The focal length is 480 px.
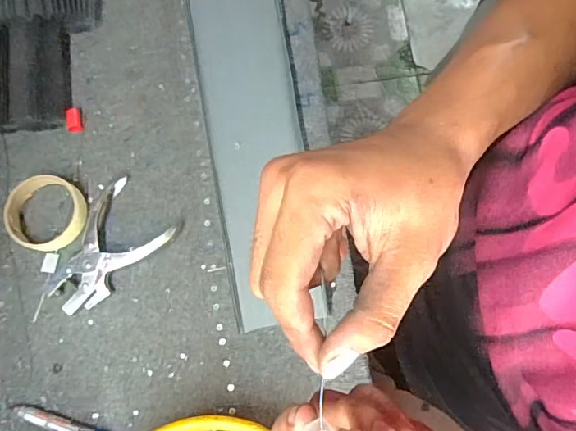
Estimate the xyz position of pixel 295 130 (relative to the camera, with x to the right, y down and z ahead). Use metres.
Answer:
(0.009, -0.100, 0.566)

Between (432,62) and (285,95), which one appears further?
(432,62)

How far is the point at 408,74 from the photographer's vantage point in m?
1.57

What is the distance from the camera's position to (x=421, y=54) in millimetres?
1583

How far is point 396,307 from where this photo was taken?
0.22m

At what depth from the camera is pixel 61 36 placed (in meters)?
0.58

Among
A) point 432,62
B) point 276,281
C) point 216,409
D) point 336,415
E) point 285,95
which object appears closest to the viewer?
point 276,281

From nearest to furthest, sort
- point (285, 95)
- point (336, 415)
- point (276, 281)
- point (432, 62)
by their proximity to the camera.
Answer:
1. point (276, 281)
2. point (336, 415)
3. point (285, 95)
4. point (432, 62)

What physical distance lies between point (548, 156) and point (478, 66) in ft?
0.23

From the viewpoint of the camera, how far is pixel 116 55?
0.62 meters

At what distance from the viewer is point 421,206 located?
0.22 m

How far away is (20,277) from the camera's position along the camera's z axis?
55.4 centimetres

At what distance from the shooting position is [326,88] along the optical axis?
1.53 meters

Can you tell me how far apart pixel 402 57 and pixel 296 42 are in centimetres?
108.2

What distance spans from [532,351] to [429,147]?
0.15m

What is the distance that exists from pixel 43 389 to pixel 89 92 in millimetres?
353

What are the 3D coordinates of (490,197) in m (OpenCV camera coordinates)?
(0.142, -0.013, 0.337)

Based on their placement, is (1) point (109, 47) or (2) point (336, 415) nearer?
(2) point (336, 415)

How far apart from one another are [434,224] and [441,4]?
160.3cm

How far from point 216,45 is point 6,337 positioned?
0.42m

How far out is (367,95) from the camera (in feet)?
5.12

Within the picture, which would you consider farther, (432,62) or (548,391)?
(432,62)

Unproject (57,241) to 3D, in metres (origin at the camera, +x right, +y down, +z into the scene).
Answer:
(-0.267, 0.030, 0.556)
